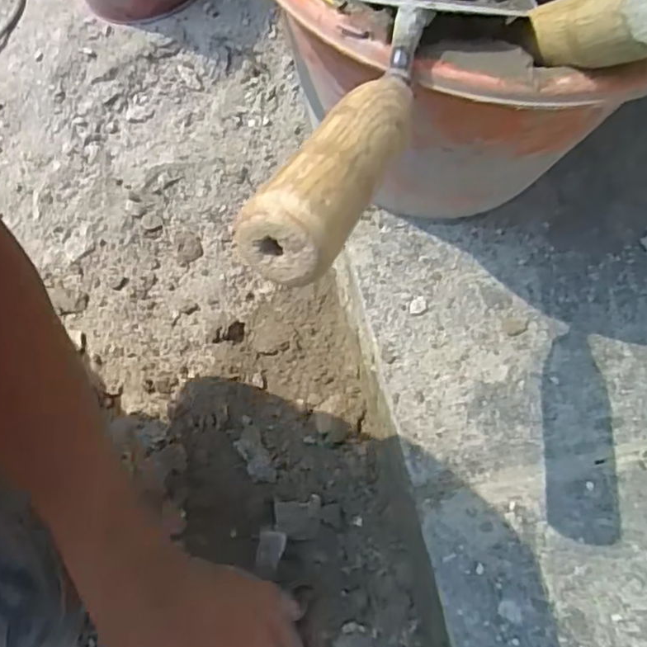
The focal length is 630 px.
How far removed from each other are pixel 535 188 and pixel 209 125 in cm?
30.5

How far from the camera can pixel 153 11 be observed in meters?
0.628

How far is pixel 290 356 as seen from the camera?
0.542m

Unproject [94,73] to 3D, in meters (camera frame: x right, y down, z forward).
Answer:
(-0.231, -0.252, 0.606)

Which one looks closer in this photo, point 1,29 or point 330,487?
point 330,487

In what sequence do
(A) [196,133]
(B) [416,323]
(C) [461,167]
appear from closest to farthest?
(C) [461,167] < (B) [416,323] < (A) [196,133]

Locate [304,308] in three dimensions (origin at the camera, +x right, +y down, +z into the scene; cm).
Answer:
(-1.7, -1.5, 56.2)

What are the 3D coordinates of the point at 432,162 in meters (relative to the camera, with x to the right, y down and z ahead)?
(0.068, -0.102, 0.397)

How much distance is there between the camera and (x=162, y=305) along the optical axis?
551 millimetres

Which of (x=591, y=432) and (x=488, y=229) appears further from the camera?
(x=488, y=229)

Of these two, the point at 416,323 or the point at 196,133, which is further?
the point at 196,133

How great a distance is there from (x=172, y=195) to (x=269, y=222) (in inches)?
16.23

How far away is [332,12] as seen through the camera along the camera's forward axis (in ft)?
0.983

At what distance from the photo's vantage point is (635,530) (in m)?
0.411

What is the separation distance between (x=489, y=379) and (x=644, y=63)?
21.7 cm

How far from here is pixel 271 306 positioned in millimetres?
562

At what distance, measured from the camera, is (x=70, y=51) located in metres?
0.614

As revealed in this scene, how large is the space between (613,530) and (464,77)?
28.9 cm

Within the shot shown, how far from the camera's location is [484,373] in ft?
1.446

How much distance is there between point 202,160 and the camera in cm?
58.5

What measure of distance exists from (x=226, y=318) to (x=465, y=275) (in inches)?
8.16

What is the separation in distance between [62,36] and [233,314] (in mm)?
356

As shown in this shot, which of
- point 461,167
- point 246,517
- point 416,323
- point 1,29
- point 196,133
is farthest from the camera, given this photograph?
point 1,29
